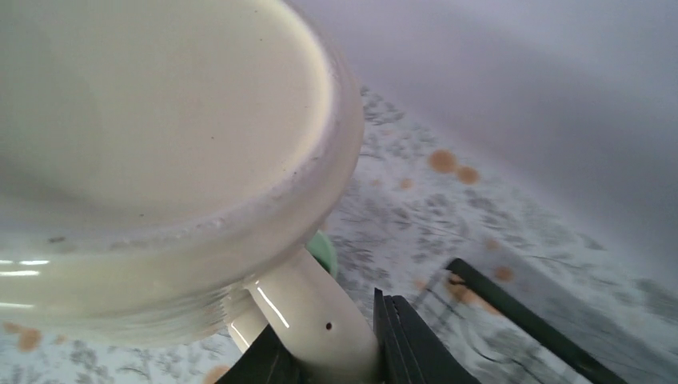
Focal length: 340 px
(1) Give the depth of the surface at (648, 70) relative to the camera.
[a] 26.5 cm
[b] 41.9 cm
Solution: a
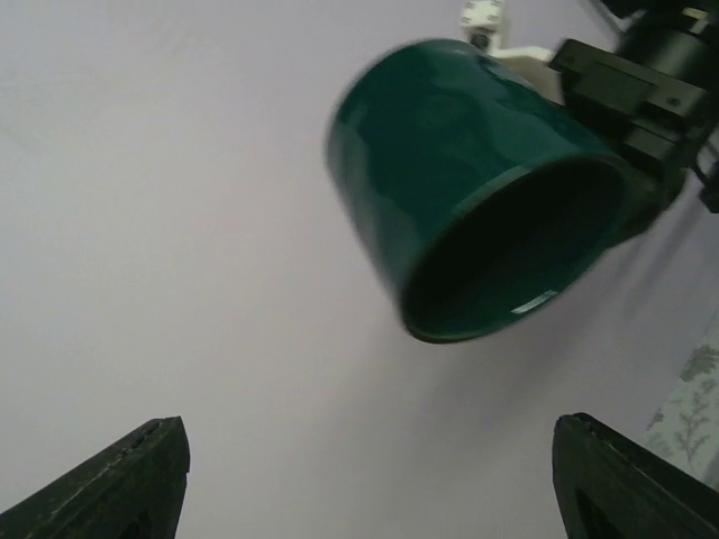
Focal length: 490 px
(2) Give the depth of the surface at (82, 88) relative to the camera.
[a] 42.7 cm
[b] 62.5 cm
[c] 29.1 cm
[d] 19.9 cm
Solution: a
